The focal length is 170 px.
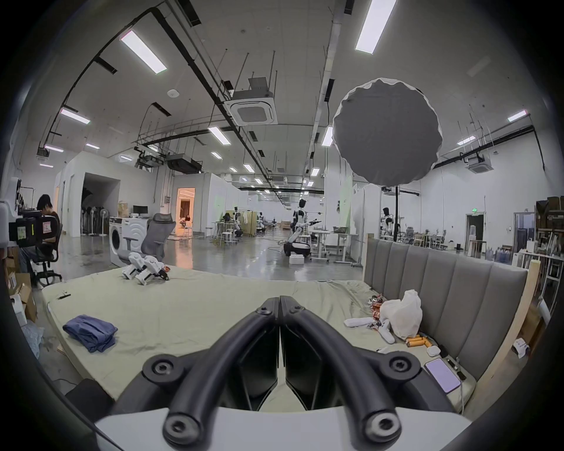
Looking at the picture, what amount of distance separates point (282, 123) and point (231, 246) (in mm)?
5275

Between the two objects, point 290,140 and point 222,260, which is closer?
point 222,260

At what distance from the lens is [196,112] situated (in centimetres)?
495.3

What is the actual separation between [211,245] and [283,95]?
18.606ft

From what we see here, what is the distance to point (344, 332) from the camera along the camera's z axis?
57.1 cm

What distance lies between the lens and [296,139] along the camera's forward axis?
23.231 ft

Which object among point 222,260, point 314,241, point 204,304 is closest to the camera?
point 204,304

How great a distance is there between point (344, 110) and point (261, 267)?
306.4 cm

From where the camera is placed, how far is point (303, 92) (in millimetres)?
4289

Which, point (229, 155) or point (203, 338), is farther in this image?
point (229, 155)

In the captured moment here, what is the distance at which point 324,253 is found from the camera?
4.530m

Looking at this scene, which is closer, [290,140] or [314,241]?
[314,241]

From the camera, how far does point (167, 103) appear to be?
4.228 m

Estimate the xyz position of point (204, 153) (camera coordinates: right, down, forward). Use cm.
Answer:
(-382.4, -353.5, 709.3)

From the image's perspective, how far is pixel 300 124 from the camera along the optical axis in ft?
19.772

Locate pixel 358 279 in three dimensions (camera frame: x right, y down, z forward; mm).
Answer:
(1307, 924, 2603)

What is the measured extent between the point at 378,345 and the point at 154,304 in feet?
3.342

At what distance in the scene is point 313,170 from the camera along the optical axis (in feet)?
23.438

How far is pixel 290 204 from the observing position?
7738 mm

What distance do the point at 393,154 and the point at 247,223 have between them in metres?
7.142

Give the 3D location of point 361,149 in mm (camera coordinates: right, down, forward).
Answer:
(602, -584, 1093)

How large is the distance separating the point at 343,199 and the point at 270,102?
3.073 metres

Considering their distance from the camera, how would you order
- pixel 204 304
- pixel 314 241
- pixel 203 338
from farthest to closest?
pixel 314 241, pixel 204 304, pixel 203 338
